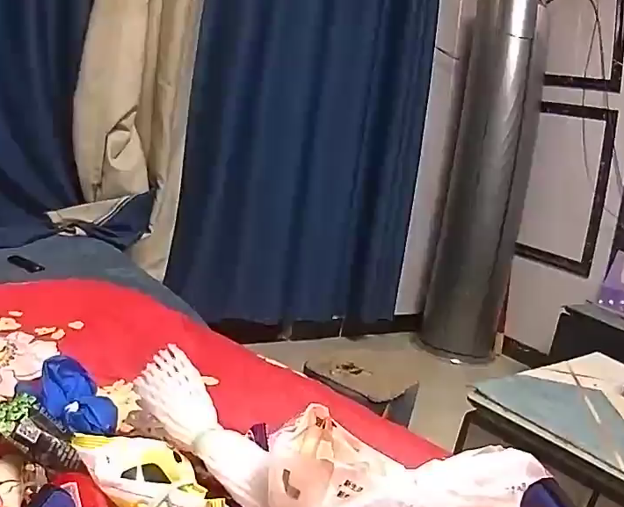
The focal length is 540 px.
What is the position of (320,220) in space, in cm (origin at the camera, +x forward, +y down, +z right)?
(229.7, -14.3, 3.5)

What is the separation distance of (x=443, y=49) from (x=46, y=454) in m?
2.655

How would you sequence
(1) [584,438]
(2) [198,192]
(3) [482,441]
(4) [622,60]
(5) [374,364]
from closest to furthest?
(1) [584,438]
(3) [482,441]
(5) [374,364]
(2) [198,192]
(4) [622,60]

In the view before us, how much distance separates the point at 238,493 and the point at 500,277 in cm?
243.0

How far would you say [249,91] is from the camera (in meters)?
1.988

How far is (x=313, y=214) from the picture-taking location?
2272 millimetres

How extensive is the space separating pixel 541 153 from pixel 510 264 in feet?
1.983

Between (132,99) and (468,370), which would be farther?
(468,370)

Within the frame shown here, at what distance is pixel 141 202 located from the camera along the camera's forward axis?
169.1cm

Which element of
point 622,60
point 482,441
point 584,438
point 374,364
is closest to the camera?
point 584,438

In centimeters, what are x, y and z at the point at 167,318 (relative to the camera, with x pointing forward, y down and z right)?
(63.5, 7.6, -17.4)

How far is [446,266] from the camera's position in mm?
2558

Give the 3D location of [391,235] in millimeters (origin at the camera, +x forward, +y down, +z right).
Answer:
(2489, -86, 365)

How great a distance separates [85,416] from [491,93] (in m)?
2.431

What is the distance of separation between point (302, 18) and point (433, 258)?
53.65 inches

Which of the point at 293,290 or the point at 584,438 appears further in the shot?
the point at 293,290

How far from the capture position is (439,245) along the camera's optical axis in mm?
2627

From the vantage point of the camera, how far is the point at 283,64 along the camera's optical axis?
6.676ft

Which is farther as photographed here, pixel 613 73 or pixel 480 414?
pixel 613 73

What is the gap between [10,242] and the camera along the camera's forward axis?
1408 mm

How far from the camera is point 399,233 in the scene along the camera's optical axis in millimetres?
2515

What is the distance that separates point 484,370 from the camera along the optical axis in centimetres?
243.4

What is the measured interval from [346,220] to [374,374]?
39.14 inches
